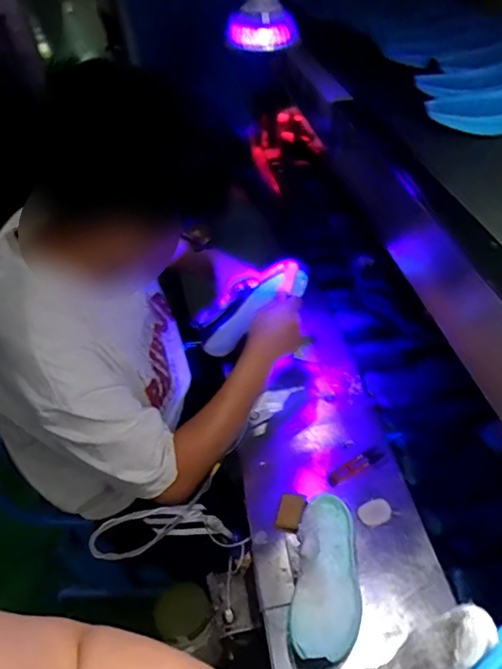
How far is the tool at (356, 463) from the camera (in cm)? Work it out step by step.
Edges: (328, 481), (382, 450)
Real size across the view ≈ 9.6 cm
Apparent size = √((382 - 328)² + (481 - 450)²) = 62 px
Focal length ≈ 500 px
Distance = focal length × real size / apparent size = 500 × 9.6 / 62 = 77.4 cm
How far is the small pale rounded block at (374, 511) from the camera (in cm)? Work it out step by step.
Edges: (359, 520), (390, 505)
Real size across the view ≈ 4.8 cm
Apparent size = √((390 - 359)² + (520 - 505)²) = 34 px
Distance = focal length × real size / apparent size = 500 × 4.8 / 34 = 70.6 cm
